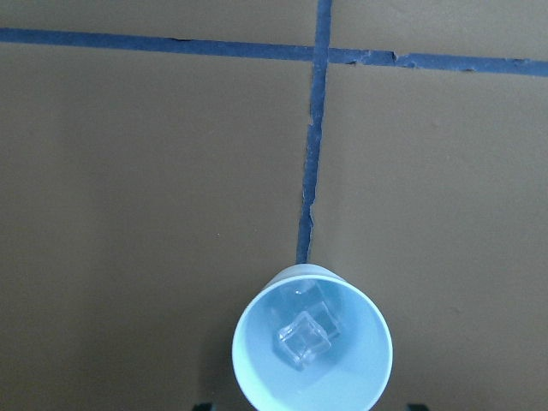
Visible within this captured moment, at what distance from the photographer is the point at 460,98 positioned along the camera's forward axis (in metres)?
0.261

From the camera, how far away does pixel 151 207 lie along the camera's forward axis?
0.275m

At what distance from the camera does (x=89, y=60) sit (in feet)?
0.895

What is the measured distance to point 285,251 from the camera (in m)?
0.271

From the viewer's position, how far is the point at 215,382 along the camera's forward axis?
0.277 meters

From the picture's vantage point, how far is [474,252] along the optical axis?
0.870 feet

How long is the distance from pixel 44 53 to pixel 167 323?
20.7cm

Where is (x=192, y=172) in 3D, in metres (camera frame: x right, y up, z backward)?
(-0.057, 0.022, -0.273)

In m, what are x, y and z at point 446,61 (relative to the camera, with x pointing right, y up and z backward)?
(0.113, 0.094, -0.261)

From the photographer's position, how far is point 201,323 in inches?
10.88

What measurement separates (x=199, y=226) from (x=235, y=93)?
0.094 meters

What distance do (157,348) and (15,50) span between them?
0.231 meters

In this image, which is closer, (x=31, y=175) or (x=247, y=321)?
(x=247, y=321)

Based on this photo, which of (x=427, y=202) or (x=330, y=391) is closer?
(x=330, y=391)

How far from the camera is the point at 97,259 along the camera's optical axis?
0.279m

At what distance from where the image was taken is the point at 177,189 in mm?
274

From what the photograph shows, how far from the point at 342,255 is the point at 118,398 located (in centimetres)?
18.9

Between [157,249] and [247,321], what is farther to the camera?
[157,249]

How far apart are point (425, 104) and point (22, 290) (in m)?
0.309

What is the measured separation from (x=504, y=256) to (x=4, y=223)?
0.347 m

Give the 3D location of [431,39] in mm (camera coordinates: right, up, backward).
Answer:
(103, 108, -261)
